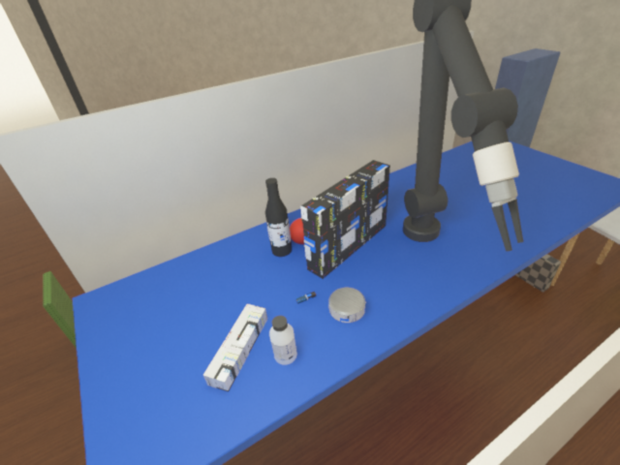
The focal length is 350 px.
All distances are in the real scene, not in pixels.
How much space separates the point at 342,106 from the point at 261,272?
71.9cm

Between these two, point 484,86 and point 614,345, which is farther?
point 484,86

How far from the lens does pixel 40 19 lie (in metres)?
2.123

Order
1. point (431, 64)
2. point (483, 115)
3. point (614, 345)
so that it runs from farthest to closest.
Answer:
point (431, 64) → point (483, 115) → point (614, 345)

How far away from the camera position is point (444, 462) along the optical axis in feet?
4.377

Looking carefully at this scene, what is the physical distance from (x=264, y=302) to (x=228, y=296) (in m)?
0.100

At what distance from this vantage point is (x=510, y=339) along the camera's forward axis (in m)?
1.728

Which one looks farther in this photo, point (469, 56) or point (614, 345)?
point (469, 56)

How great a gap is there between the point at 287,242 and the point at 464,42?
0.619 m

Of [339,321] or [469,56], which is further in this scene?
[339,321]

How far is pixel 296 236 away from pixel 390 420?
3.172 ft

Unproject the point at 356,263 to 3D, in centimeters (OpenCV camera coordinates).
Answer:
(12.5, 8.6, 96.8)

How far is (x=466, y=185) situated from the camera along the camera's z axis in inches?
49.08

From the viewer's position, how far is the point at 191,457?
24.08 inches

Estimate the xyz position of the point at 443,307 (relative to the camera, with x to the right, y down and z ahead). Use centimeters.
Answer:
(31.1, 17.6, 83.0)

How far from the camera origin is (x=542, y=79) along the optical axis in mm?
1995

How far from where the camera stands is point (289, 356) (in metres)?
0.726

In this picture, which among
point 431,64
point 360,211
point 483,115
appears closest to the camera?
point 483,115

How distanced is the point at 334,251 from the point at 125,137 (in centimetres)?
65.9

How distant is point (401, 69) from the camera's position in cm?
137.2

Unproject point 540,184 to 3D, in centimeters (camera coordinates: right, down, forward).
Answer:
(79.0, -16.5, 121.9)

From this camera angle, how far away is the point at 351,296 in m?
0.829

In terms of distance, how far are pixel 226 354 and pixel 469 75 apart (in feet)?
2.402
